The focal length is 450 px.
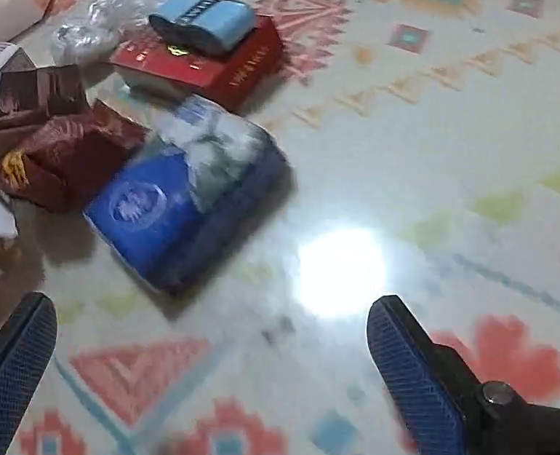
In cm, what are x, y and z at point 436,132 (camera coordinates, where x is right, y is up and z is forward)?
(6.5, 3.7, 17.2)

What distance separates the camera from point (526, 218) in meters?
0.143

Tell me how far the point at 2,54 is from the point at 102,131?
178 millimetres

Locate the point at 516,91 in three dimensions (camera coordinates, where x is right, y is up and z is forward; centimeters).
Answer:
(10.5, 5.5, 16.8)

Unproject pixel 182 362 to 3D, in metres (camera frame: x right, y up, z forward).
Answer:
(-0.035, -0.050, 0.158)

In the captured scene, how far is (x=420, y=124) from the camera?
176 mm

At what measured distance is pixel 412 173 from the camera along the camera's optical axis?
16.7cm

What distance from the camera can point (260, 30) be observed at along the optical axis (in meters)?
0.204

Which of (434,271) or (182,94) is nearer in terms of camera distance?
(434,271)

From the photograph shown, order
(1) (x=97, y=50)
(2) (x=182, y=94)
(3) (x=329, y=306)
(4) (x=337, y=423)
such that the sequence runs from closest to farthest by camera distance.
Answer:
(4) (x=337, y=423) → (3) (x=329, y=306) → (2) (x=182, y=94) → (1) (x=97, y=50)

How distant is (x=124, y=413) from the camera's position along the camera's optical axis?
153mm

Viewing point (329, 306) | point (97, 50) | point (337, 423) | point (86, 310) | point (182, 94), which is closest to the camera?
point (337, 423)

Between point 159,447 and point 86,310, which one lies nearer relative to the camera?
point 159,447

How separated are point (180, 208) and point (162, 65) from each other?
97 millimetres

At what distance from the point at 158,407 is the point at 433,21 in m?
0.216

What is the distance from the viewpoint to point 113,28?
27.6 cm

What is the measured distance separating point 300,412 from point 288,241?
0.211ft

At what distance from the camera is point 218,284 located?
0.557ft

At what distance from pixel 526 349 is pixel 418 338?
55mm

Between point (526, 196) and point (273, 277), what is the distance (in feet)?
0.324

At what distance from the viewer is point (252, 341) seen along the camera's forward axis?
15.4 centimetres

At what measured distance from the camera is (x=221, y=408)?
0.474ft
